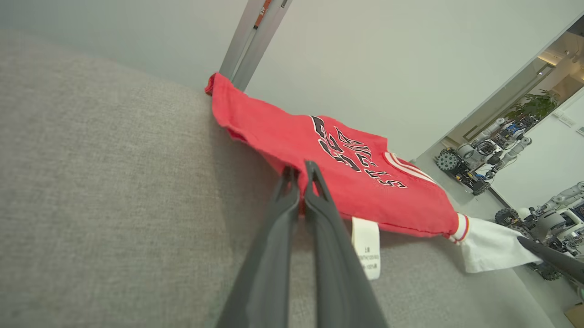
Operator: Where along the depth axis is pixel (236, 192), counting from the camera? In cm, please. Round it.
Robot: ~17 cm
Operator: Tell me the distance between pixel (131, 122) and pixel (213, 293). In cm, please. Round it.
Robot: ~14 cm
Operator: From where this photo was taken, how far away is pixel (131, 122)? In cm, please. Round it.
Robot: ~17 cm
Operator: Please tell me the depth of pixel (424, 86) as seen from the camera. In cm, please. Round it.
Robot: ~76 cm
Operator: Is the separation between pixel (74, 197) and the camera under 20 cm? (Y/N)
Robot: Y
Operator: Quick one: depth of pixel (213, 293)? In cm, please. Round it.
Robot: ~11 cm
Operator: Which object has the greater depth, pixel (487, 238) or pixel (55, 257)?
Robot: Pixel (487, 238)
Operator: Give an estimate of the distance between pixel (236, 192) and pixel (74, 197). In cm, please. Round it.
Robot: ~9 cm
